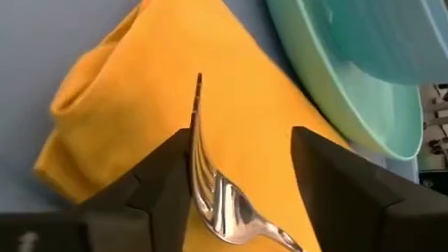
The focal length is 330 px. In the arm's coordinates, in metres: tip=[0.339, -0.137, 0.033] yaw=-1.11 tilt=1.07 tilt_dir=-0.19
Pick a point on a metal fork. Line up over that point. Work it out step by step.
Metal fork: at (212, 188)
Where the gripper would land: (202, 146)
Error right in the picture ≈ -0.003 m
Error up in the picture ≈ -0.015 m
Picture right, in the arm's axes = (cos(yaw), sin(yaw)) = (cos(-1.11), sin(-1.11)) = (0.445, -0.896)
Picture up, in the arm's axes = (-sin(yaw), cos(yaw)) = (0.896, 0.445)
Move = error right × picture right + error up × picture up = -0.003 × (0.445, -0.896) + (-0.015) × (0.896, 0.445) = (-0.015, -0.004) m
Goal = tip + move = (0.339, -0.137) + (-0.015, -0.004) = (0.324, -0.141) m
Length of the move = √((-0.015)² + (-0.004)²) = 0.016 m
Lined up already (within 0.02 m)? 0.016 < 0.02, so yes
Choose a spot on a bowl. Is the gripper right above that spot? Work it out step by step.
Bowl: at (387, 3)
Where the gripper would land: (202, 146)
Error right in the picture ≈ 0.104 m
Error up in the picture ≈ 0.097 m
Picture right, in the arm's axes = (cos(yaw), sin(yaw)) = (cos(-1.11), sin(-1.11)) = (0.445, -0.896)
Picture up, in the arm's axes = (-sin(yaw), cos(yaw)) = (0.896, 0.445)
Move = error right × picture right + error up × picture up = 0.104 × (0.445, -0.896) + 0.097 × (0.896, 0.445) = (0.133, -0.050) m
Goal = tip + move = (0.339, -0.137) + (0.133, -0.050) = (0.472, -0.187) m
Length of the move = √(0.133² + (-0.050)²) = 0.142 m
Lined up (within 0.02 m)? 0.142 ≥ 0.02, so no
